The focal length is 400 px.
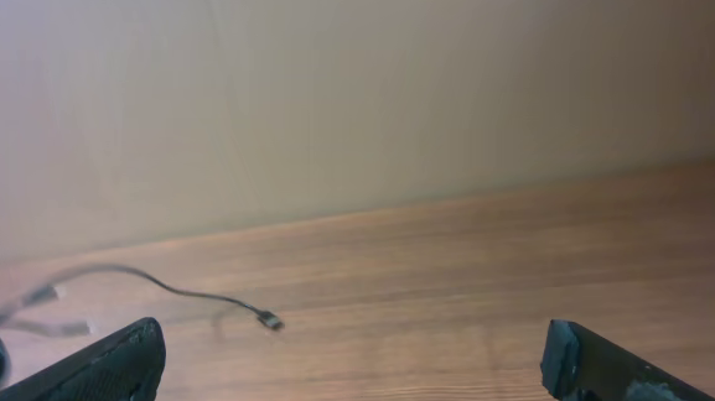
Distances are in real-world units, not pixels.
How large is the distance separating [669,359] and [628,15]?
1.482 feet

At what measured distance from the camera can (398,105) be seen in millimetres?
592

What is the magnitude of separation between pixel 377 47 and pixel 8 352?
0.59m

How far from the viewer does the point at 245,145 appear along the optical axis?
62.7 centimetres

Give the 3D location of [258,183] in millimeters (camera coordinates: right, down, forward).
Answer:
(-160, -27, 652)

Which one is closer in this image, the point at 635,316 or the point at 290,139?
the point at 635,316

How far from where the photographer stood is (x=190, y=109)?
23.92 inches

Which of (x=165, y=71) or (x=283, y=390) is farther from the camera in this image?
(x=165, y=71)

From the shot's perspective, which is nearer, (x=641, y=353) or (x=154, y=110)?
(x=641, y=353)

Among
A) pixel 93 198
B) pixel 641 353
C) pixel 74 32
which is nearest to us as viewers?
pixel 641 353

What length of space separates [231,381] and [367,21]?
467mm

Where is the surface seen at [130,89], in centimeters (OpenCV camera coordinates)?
(-34.1, -16.7, 59.9)

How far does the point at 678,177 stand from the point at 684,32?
19.6 cm

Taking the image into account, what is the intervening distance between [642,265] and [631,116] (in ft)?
0.93

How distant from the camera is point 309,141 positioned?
62.0 cm

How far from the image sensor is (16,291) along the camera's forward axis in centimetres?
61.6

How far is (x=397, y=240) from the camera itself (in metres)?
0.54

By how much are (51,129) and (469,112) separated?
649 millimetres

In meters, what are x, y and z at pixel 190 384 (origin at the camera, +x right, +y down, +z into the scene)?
(-0.153, 0.169, 0.370)

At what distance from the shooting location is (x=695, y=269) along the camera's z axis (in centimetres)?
38.1

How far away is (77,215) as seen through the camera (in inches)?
27.14

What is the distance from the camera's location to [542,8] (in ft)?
1.74

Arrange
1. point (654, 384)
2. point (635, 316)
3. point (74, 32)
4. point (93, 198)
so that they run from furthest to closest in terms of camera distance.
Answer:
point (93, 198), point (74, 32), point (635, 316), point (654, 384)
